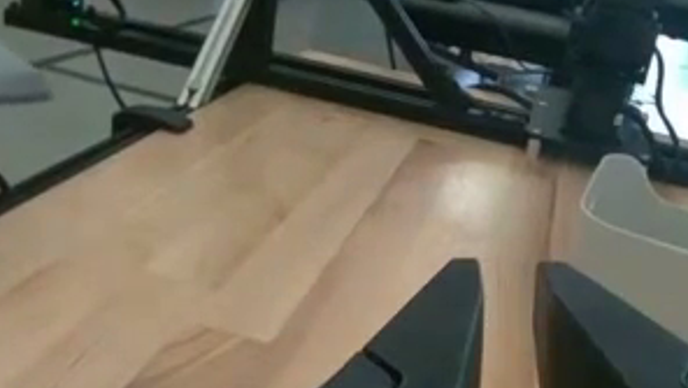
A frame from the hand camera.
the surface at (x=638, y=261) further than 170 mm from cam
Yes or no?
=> Yes
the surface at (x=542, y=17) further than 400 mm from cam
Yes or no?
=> Yes
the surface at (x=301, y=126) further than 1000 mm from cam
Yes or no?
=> No
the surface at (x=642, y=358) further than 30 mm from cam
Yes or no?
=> Yes
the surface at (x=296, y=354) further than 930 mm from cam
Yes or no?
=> No
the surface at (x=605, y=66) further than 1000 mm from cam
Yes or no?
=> No
